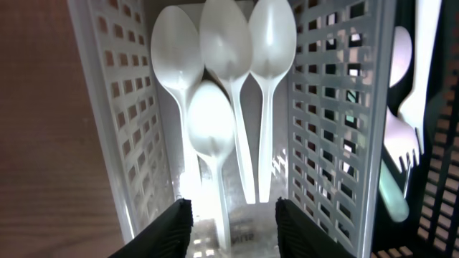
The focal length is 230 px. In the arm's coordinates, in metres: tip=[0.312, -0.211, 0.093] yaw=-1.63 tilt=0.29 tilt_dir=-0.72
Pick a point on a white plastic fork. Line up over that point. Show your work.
White plastic fork: pixel (412, 108)
Spot straight below the gripper: (212, 156)
Gap right in the picture ≈ 0.175 m
Gap up in the picture ≈ 0.027 m
Picture right, in the arm's axes = (cos(yaw), sin(yaw)) = (cos(-1.63), sin(-1.63)) = (-0.059, -0.998)
Picture up, in the arm's axes = (-sin(yaw), cos(yaw)) = (0.998, -0.059)
Move = gap right · picture right + gap up · picture up = 0.175 · (-0.059, -0.998) + 0.027 · (0.998, -0.059) = (0.017, -0.176) m
Goal = tip + move = (0.312, -0.211) + (0.017, -0.176) = (0.329, -0.387) m
Length of the move = √(0.017² + (-0.176)²) = 0.177 m
Lined up before the move (within 0.02 m)? 0.177 ≥ 0.02, so no
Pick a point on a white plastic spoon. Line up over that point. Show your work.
White plastic spoon: pixel (224, 29)
Spot straight below the gripper: (212, 156)
Gap right in the picture ≈ 0.010 m
Gap up in the picture ≈ 0.084 m
Picture right, in the arm's axes = (cos(yaw), sin(yaw)) = (cos(-1.63), sin(-1.63)) = (-0.059, -0.998)
Picture up, in the arm's axes = (-sin(yaw), cos(yaw)) = (0.998, -0.059)
Move = gap right · picture right + gap up · picture up = 0.010 · (-0.059, -0.998) + 0.084 · (0.998, -0.059) = (0.083, -0.015) m
Goal = tip + move = (0.312, -0.211) + (0.083, -0.015) = (0.395, -0.226) m
Length of the move = √(0.083² + (-0.015)²) = 0.084 m
Lined up before the move (within 0.02 m)? 0.084 ≥ 0.02, so no
